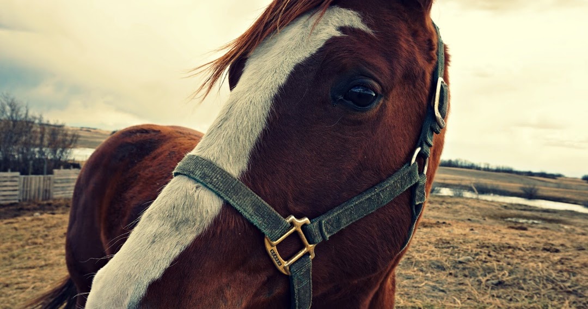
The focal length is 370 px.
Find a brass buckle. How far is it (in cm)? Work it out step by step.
Position in the image: (298, 255)
Opposite edges: (276, 266), (307, 218)
Apparent size = sqrt((307 - 276)^2 + (266 - 218)^2) = 57 px
True size: about 6.0 cm
Distance from the camera = focal length * true size / apparent size = 370 * 6.0 / 57 = 38.9 cm
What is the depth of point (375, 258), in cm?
43.5
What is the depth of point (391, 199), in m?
0.43
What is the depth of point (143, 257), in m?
0.35
